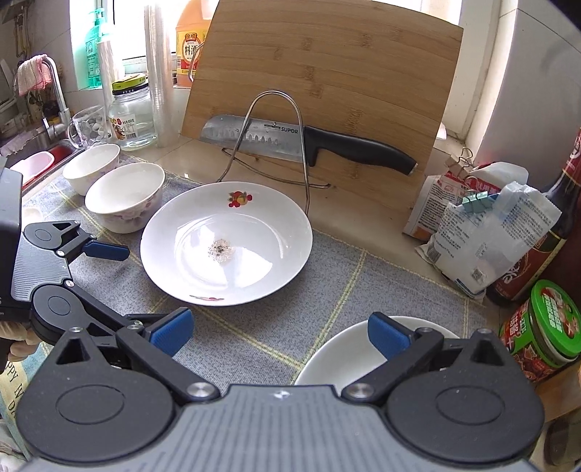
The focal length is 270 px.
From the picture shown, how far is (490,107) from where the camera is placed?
0.24 m

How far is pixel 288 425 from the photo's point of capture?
0.146 ft

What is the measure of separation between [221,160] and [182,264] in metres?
0.24

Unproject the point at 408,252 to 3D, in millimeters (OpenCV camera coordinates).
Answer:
(164, 4, 322)

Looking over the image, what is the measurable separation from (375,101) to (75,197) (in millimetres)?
474

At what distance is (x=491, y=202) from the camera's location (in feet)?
0.72

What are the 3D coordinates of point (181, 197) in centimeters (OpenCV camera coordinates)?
(-12.4, -6.5, 31.9)

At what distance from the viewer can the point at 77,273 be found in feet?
0.85

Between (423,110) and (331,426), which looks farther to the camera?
(423,110)

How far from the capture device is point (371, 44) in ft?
0.78

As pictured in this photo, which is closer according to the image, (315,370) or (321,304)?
(315,370)

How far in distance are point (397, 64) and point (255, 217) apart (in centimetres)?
25.6

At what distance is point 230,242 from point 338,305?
137 mm

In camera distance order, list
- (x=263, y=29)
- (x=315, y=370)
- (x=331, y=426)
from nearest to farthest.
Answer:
(x=331, y=426), (x=315, y=370), (x=263, y=29)

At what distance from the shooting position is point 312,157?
305mm

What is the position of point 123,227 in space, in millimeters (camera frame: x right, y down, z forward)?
(-191, -26, 288)

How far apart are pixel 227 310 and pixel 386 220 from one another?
251 mm

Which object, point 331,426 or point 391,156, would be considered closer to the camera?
point 331,426

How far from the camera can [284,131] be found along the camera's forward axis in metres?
0.31

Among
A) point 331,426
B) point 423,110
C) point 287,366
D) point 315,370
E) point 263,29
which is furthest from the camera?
point 263,29

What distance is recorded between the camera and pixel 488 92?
255 mm

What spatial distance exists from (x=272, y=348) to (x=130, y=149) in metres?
0.49

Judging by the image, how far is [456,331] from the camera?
0.24 metres
